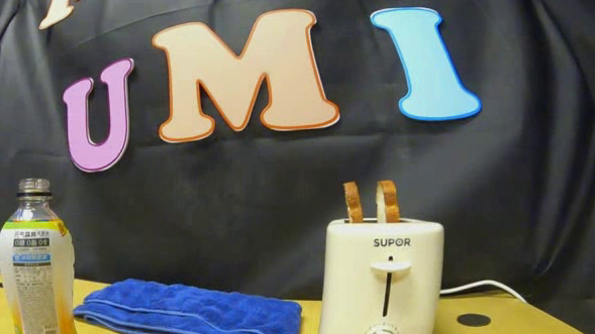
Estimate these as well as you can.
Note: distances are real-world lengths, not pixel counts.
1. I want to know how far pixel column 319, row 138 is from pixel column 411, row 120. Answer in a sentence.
In the real scene, pixel column 319, row 138 and pixel column 411, row 120 are separated by 7.6 inches, point to point.
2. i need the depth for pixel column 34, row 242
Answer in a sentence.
The camera's distance to pixel column 34, row 242 comes out to 6.9 inches.
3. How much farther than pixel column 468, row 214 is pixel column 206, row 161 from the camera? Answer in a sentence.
Taking pixel column 468, row 214 as the reference, pixel column 206, row 161 is farther away by 4.5 inches.
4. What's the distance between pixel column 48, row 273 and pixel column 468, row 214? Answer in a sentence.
The direct distance between pixel column 48, row 273 and pixel column 468, row 214 works out to 25.2 inches.
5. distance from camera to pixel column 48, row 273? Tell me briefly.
Pixel column 48, row 273 is at a depth of 7.0 inches.
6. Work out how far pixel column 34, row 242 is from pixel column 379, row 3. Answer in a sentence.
Pixel column 34, row 242 and pixel column 379, row 3 are 31.5 inches apart.
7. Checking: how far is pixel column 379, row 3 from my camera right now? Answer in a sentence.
From the look of it, pixel column 379, row 3 is 25.8 inches from the camera.
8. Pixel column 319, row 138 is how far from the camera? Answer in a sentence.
The camera's distance to pixel column 319, row 138 comes out to 25.3 inches.
